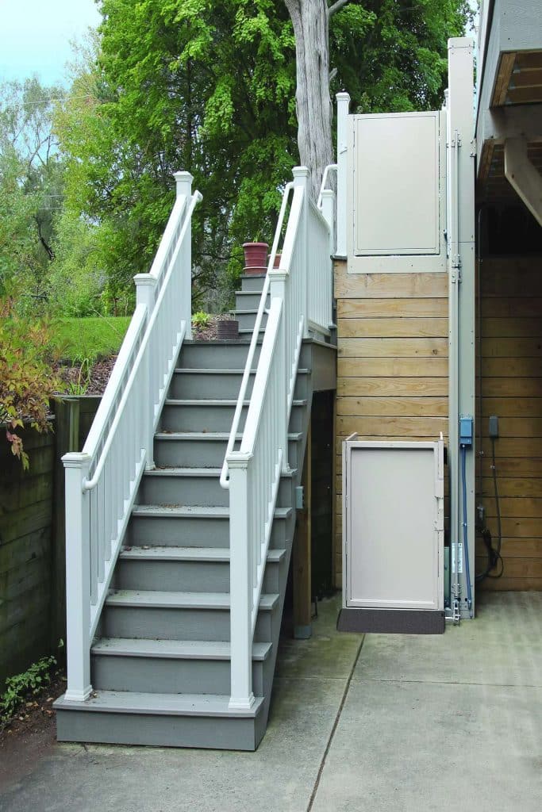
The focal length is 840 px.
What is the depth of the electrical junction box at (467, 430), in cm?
586.3
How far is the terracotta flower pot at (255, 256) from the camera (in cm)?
727.3
